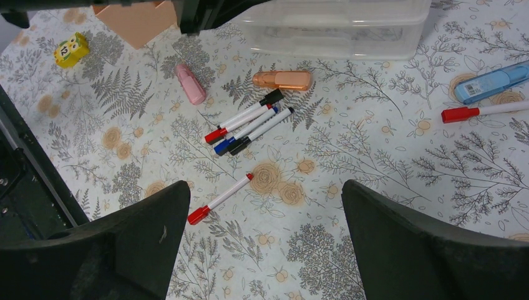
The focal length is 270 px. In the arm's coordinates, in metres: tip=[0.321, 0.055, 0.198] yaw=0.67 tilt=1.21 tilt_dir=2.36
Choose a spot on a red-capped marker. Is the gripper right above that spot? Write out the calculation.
Red-capped marker: pixel (458, 115)
Going straight down, the gripper lands at: (315, 215)
Offset right in the image ≈ 0.166 m
Offset up in the image ≈ 0.103 m
Image right, in the arm's axes = (cos(yaw), sin(yaw)) = (cos(0.67), sin(0.67)) = (0.784, 0.621)
Image up, in the arm's axes = (-sin(yaw), cos(yaw)) = (-0.621, 0.784)
Move = offset right × image right + offset up × image up = 0.166 × (0.784, 0.621) + 0.103 × (-0.621, 0.784) = (0.066, 0.184) m
Goal = tip + move = (0.321, 0.055) + (0.066, 0.184) = (0.387, 0.239) m
Length of the move = √(0.066² + 0.184²) = 0.195 m
Lined up (within 0.02 m)? 0.195 ≥ 0.02, so no
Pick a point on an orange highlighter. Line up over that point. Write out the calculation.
Orange highlighter: pixel (274, 79)
Going straight down, the gripper lands at: (315, 215)
Offset right in the image ≈ -0.044 m
Offset up in the image ≈ 0.186 m
Image right, in the arm's axes = (cos(yaw), sin(yaw)) = (cos(0.67), sin(0.67)) = (0.784, 0.621)
Image up, in the arm's axes = (-sin(yaw), cos(yaw)) = (-0.621, 0.784)
Move = offset right × image right + offset up × image up = -0.044 × (0.784, 0.621) + 0.186 × (-0.621, 0.784) = (-0.150, 0.119) m
Goal = tip + move = (0.321, 0.055) + (-0.150, 0.119) = (0.171, 0.174) m
Length of the move = √((-0.150)² + 0.119²) = 0.191 m
Lined up before moving (within 0.02 m)? 0.191 ≥ 0.02, so no
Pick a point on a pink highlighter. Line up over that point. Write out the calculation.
Pink highlighter: pixel (195, 93)
Going straight down, the gripper lands at: (315, 215)
Offset right in the image ≈ -0.170 m
Offset up in the image ≈ 0.186 m
Image right, in the arm's axes = (cos(yaw), sin(yaw)) = (cos(0.67), sin(0.67)) = (0.784, 0.621)
Image up, in the arm's axes = (-sin(yaw), cos(yaw)) = (-0.621, 0.784)
Move = offset right × image right + offset up × image up = -0.170 × (0.784, 0.621) + 0.186 × (-0.621, 0.784) = (-0.249, 0.040) m
Goal = tip + move = (0.321, 0.055) + (-0.249, 0.040) = (0.072, 0.095) m
Length of the move = √((-0.249)² + 0.040²) = 0.252 m
Lined up before moving (within 0.02 m)? 0.252 ≥ 0.02, so no
